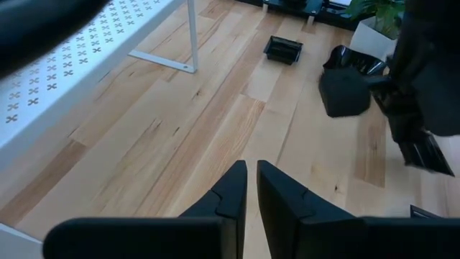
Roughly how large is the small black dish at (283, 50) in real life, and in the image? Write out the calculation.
True size ≈ 6.3 cm
Edges: (266, 46), (299, 55)
Apparent size = √((299 − 266)² + (55 − 46)²) = 34 px
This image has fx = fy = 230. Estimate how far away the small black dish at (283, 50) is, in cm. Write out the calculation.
Distance from the camera = focal length × true size / apparent size = 230 × 6.3 / 34 = 42.6 cm
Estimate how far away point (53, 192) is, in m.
0.25
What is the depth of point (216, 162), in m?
0.29
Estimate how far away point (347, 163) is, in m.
0.30
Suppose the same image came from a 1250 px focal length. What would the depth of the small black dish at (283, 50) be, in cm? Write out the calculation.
Distance from the camera = focal length × true size / apparent size = 1250 × 6.3 / 34 = 231.6 cm
